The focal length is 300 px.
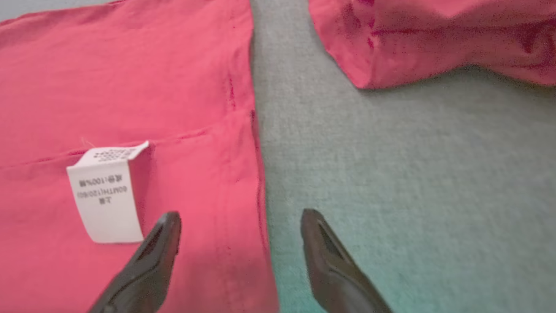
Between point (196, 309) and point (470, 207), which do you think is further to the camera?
point (470, 207)

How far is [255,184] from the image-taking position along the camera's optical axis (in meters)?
0.127

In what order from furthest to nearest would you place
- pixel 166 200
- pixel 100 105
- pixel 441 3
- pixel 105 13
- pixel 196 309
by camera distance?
1. pixel 105 13
2. pixel 100 105
3. pixel 441 3
4. pixel 166 200
5. pixel 196 309

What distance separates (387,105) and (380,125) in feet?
0.046

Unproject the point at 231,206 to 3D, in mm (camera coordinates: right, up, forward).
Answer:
(-19, -20, 122)

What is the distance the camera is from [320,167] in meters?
0.146

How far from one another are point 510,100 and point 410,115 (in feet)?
0.169

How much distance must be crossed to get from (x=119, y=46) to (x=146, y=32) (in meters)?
0.022

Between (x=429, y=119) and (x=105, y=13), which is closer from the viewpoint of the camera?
(x=429, y=119)

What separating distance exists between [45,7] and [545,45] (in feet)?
1.186

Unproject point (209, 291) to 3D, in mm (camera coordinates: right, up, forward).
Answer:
(-26, -53, 110)

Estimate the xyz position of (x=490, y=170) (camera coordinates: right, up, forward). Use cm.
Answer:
(9.3, -0.7, 14.5)

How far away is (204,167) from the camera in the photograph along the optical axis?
5.47 inches

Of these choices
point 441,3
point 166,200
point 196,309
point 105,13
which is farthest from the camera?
point 105,13

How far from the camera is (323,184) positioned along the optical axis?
5.55 inches

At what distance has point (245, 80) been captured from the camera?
168 mm

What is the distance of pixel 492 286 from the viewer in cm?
11.7

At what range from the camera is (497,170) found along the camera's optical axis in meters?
0.145

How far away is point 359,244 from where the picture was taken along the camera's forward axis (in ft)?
0.412

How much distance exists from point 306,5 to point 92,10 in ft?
0.524

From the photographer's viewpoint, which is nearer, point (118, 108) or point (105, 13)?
point (118, 108)

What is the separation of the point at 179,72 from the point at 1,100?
123mm

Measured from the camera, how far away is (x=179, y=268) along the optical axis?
0.112m
